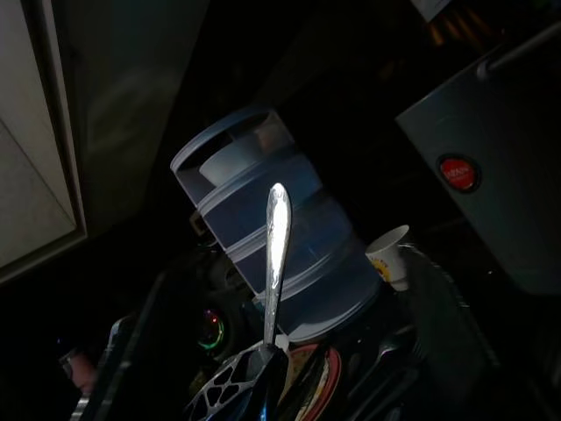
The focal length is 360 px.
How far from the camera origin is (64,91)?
27.35 inches

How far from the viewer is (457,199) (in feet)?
1.189

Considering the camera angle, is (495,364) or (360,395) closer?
(495,364)

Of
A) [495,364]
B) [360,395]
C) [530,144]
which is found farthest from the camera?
[360,395]

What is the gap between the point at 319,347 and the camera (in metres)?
0.549

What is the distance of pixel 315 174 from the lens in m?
0.686

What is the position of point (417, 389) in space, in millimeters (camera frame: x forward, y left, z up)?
(349, -139, -185)

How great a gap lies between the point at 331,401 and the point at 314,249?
0.843ft

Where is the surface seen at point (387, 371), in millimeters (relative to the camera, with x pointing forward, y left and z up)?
(404, -125, -193)

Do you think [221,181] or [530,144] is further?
[221,181]

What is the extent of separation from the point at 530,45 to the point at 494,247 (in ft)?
0.625

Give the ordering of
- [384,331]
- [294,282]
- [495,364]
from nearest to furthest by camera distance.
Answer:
1. [495,364]
2. [384,331]
3. [294,282]

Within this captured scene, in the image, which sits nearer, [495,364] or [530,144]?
[495,364]

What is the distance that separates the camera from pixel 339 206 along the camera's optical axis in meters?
0.675

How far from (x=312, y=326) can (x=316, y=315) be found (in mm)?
20

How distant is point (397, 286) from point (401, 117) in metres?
0.295

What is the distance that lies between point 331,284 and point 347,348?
0.371 ft

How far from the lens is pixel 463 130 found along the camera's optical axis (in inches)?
12.90

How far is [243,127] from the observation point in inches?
26.00

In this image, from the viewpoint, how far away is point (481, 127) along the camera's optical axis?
321 millimetres

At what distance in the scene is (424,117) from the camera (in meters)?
0.346

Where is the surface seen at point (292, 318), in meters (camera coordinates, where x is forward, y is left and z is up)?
(0.613, -0.024, -0.200)
